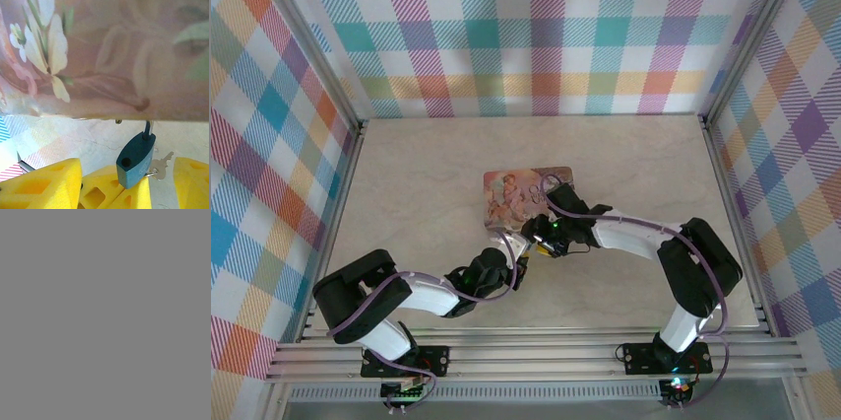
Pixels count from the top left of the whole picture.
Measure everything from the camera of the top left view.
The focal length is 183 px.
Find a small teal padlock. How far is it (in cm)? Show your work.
Pixel: (135, 160)
Edge pixels: (118, 180), (156, 137)
Span in pixels = sqrt((156 - 118)^2 + (180 - 137)^2) = 57 px
Real span ≈ 3.0 cm
Distance from the camera = focal length * real span / span in pixels = 183 * 3.0 / 57 = 9.6 cm
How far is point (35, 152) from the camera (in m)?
0.421
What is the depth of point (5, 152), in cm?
57.5
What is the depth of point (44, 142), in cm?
34.6
